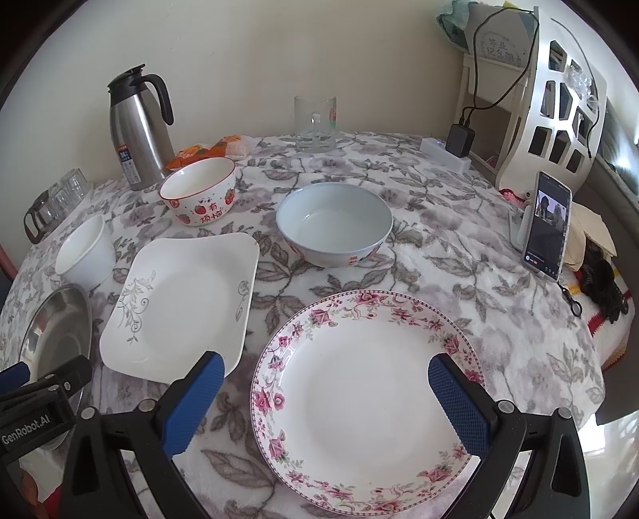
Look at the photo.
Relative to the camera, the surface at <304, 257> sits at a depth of 22.6 cm.
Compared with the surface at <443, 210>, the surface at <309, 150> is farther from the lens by 11.3 cm.
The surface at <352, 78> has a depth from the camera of 44.4 cm.
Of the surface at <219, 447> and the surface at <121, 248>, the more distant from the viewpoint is the surface at <121, 248>.
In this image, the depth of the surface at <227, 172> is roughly 31.7 cm.
